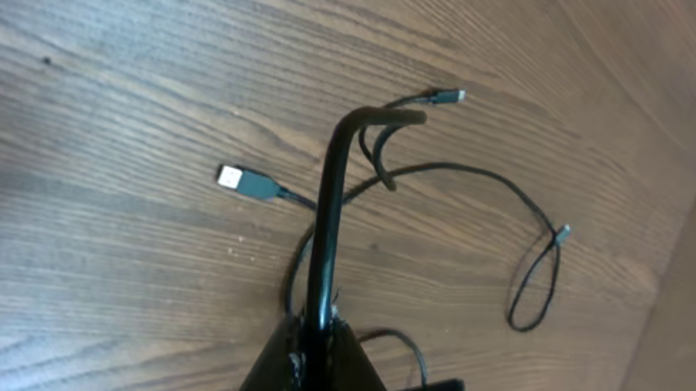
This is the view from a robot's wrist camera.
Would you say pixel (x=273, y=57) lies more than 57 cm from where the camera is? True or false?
false
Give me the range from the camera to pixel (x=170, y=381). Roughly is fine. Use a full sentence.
The z-distance from the camera to pixel (x=170, y=381) is 32 cm.
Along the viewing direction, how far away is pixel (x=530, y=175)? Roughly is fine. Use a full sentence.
Pixel (x=530, y=175) is at a depth of 53 cm.
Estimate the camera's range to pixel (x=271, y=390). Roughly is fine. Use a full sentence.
The range from the camera to pixel (x=271, y=390) is 6 cm.
